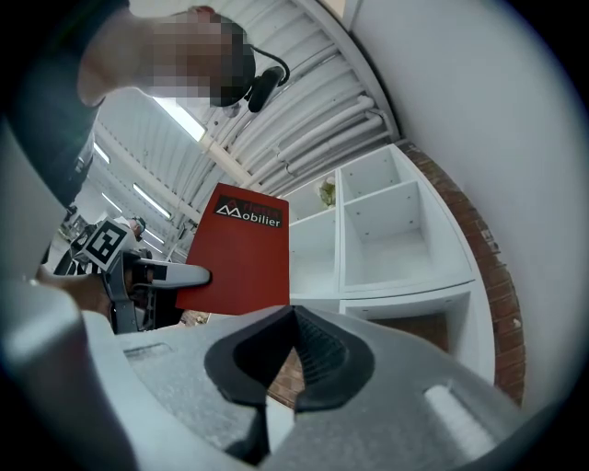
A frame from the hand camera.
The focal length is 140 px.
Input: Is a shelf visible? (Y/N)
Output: Y
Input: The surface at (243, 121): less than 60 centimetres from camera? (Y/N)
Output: N
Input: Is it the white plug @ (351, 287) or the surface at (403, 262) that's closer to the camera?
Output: Not in view
